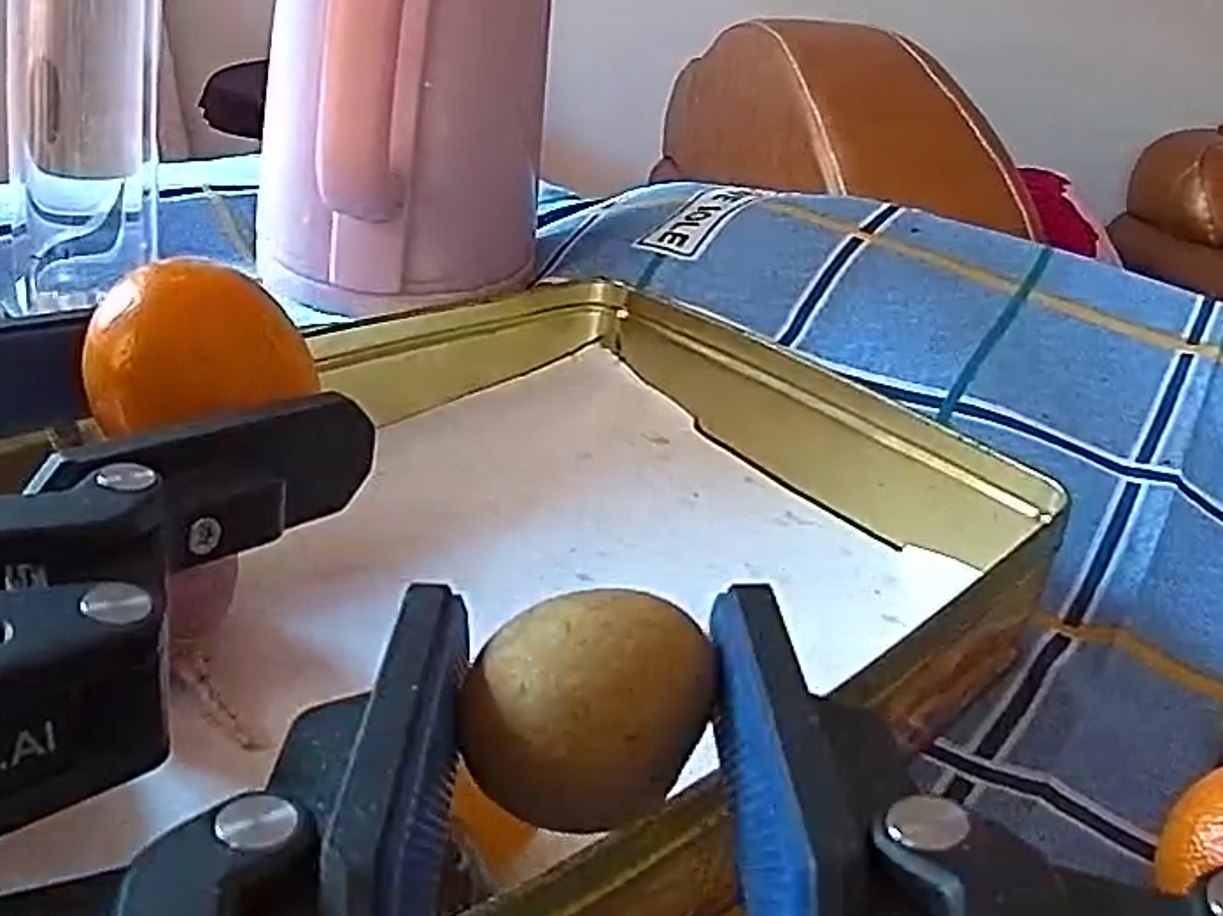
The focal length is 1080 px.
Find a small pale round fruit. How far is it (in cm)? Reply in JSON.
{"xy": [589, 703], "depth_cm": 10.2}
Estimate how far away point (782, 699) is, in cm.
9.4
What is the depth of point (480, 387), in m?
0.375
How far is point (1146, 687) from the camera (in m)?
0.269
